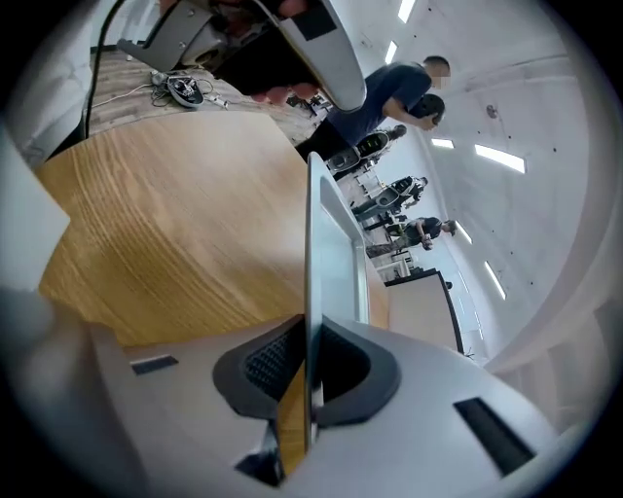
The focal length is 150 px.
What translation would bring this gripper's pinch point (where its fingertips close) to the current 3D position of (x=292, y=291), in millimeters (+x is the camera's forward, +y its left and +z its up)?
(96, 21, -13)

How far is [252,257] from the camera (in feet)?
0.57

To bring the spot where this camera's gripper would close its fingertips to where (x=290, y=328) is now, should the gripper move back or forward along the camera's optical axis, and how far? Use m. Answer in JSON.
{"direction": "back", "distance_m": 0.022}

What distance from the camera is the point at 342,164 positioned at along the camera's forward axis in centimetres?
180.1

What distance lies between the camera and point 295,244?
0.790ft

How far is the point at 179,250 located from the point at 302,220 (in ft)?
0.67

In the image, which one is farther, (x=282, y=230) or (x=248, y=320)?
(x=282, y=230)

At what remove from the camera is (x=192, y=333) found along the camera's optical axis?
3.78 inches

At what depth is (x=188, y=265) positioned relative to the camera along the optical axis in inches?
4.49

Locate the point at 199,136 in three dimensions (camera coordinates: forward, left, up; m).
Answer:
(0.152, 0.163, 0.156)

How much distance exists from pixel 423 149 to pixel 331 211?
18.511 ft

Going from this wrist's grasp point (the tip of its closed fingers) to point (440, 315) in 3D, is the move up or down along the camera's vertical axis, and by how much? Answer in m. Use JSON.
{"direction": "down", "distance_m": 0.193}

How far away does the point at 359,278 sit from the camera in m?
0.23

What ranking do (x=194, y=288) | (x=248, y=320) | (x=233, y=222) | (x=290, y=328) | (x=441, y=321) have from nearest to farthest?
(x=290, y=328) < (x=194, y=288) < (x=248, y=320) < (x=233, y=222) < (x=441, y=321)

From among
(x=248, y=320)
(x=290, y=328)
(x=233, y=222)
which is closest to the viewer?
(x=290, y=328)

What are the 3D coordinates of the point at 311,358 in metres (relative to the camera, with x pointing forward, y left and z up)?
(0.086, 0.001, -0.078)

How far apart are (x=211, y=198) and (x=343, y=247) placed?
17.8 centimetres

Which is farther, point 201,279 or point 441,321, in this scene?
point 441,321

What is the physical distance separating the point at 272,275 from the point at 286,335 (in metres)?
0.11

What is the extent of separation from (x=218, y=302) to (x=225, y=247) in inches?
2.32

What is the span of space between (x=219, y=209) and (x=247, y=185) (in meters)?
0.07

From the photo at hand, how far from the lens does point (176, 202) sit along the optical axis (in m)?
0.12

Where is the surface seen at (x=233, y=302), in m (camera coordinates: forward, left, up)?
(0.136, 0.081, -0.060)

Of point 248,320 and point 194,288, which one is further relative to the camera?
point 248,320

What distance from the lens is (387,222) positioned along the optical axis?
328.6 cm

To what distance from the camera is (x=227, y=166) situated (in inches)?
7.12

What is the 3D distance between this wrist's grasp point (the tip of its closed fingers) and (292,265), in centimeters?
11.8
